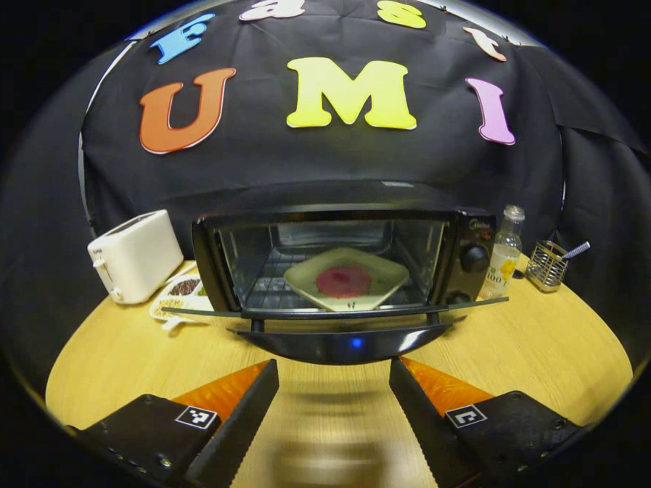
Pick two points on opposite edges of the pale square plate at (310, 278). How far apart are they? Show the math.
Real size ≈ 16.5 cm
Edges: (284, 279), (409, 279)
Size in the image = 409 - 284 = 125 px
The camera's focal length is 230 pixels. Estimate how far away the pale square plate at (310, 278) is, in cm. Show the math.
Depth = focal length × real size / size in the image = 230 × 16.5 / 125 = 30.4 cm
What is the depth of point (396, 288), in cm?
28.1
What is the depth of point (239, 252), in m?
0.262
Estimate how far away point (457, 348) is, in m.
0.254
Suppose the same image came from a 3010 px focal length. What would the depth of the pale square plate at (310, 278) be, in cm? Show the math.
Depth = focal length × real size / size in the image = 3010 × 16.5 / 125 = 397.3 cm
